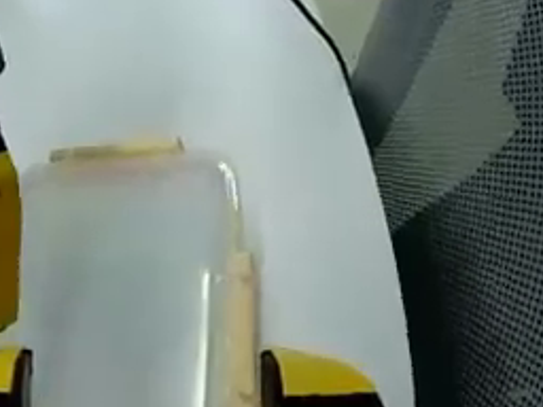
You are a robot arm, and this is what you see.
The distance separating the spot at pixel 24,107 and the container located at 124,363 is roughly 24 cm.
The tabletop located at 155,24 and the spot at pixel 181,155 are 18 cm apart.
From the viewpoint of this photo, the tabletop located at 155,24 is 38 cm away.
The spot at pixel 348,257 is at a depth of 23 cm.
